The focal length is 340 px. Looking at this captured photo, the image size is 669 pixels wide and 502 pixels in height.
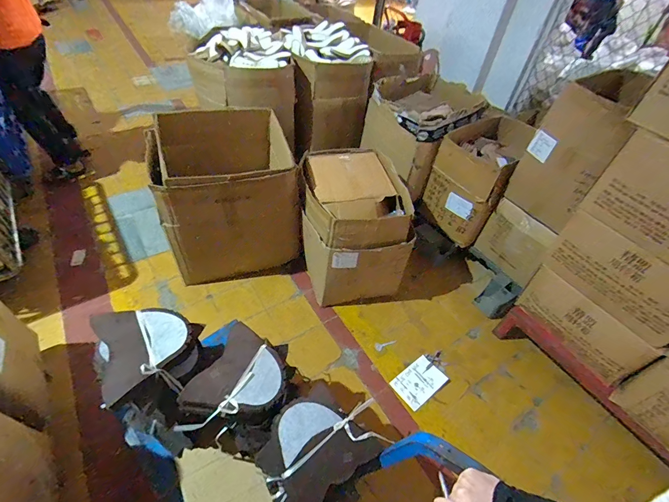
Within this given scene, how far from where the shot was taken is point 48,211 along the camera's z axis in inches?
70.15

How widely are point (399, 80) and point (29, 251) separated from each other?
6.822 feet

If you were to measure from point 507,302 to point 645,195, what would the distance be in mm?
792

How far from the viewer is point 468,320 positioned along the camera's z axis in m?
1.751

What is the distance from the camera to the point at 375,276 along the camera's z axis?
1486 mm

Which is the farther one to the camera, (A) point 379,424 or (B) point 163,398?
(A) point 379,424

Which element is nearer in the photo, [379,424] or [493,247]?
[379,424]

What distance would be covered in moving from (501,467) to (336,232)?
3.513ft

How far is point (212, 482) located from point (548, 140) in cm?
160.5

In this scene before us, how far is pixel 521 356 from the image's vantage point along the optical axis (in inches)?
58.35

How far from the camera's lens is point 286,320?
159.1cm

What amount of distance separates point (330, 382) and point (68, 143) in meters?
1.927

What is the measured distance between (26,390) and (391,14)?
9.172 ft

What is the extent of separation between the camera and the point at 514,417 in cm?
136.9

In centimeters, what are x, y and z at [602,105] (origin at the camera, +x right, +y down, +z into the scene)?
(92.6, -50.3, 117.2)

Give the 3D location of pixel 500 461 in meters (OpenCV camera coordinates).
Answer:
(0.624, 0.791, 1.274)

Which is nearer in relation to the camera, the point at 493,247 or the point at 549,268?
the point at 549,268

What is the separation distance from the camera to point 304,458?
0.811m

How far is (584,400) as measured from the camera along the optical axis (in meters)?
1.368

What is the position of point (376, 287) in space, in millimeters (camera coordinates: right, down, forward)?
(190, 167, 1538)

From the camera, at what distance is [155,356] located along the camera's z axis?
0.847 meters

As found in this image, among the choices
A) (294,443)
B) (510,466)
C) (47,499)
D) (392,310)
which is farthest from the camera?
(392,310)

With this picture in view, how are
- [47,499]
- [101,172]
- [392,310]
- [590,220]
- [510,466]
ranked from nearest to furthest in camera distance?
[47,499], [590,220], [510,466], [392,310], [101,172]
